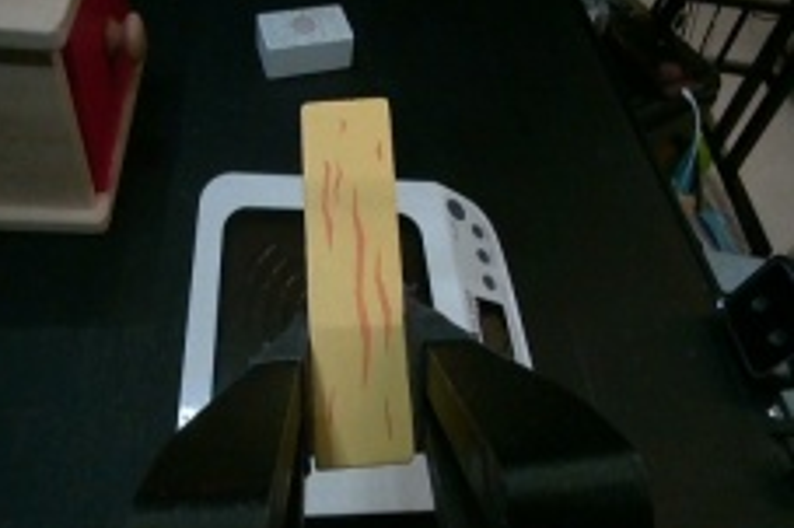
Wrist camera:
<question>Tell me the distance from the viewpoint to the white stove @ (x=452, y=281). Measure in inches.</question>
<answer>Roughly 11.6 inches.</answer>
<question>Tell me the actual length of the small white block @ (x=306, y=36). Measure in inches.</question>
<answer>Estimated 2.8 inches.</answer>
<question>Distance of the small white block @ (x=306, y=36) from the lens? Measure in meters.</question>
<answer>0.413 meters from the camera.</answer>
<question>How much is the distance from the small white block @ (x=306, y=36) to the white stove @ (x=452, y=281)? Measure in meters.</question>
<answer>approx 0.198 meters</answer>
